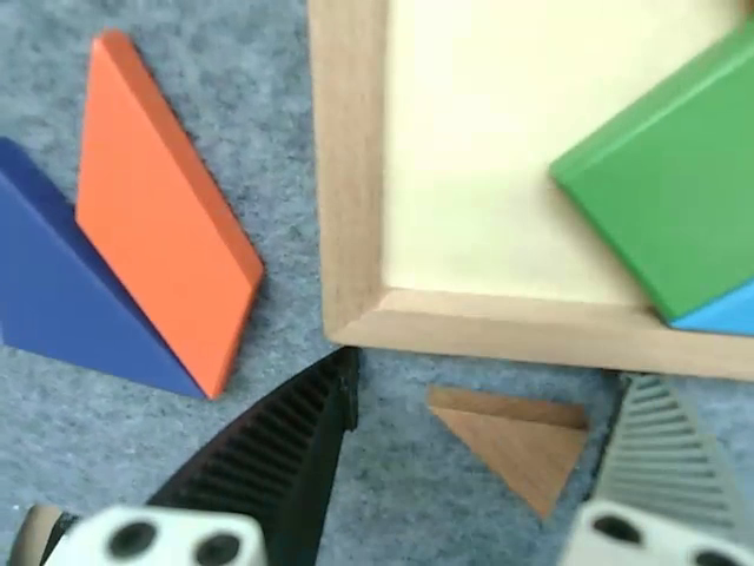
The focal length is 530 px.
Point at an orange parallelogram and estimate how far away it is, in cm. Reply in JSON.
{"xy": [153, 211], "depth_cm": 9.3}
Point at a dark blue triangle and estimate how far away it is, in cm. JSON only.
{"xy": [66, 311], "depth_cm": 10.8}
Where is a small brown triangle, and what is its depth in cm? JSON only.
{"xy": [530, 441], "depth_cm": 11.4}
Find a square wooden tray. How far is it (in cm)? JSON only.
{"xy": [456, 252], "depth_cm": 9.7}
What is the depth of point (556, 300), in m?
0.099
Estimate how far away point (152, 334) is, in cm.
11.1
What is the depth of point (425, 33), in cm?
7.8
